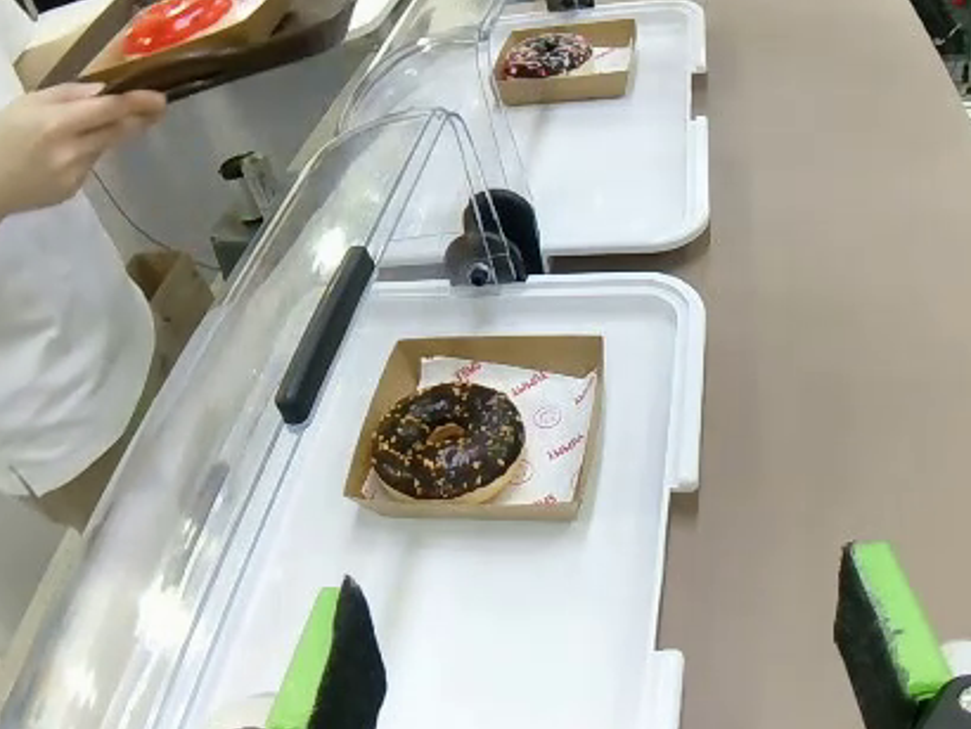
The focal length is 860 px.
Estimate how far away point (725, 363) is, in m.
0.56
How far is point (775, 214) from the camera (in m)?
0.66
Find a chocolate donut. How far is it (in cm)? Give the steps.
Pixel: (448, 441)
Edges: (372, 440), (522, 445)
Size in the image = sqrt((522 - 372)**2 + (445 - 440)**2) = 150 px
Actual size ~ 9.1 cm
Depth = focal length * actual size / size in the image = 860 * 9.1 / 150 = 52.2 cm
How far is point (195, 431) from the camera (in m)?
0.35
